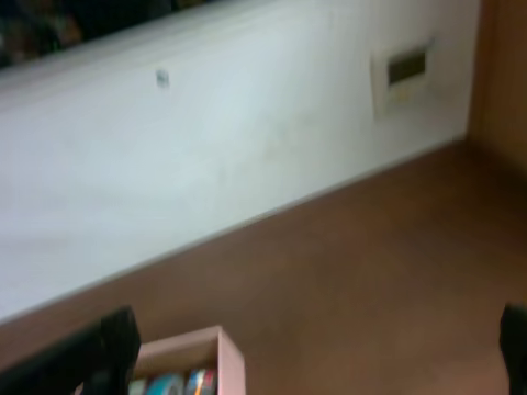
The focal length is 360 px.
1. what in-plane offset gets the end effector aligned with the box seen at column 203, row 349 in the wrist cam view
(in cm)
14.4 left; 31.8 down
2. How far must the end effector move forward until its tips are level with the box seen at column 203, row 349? (in cm) Digits only.
27.8
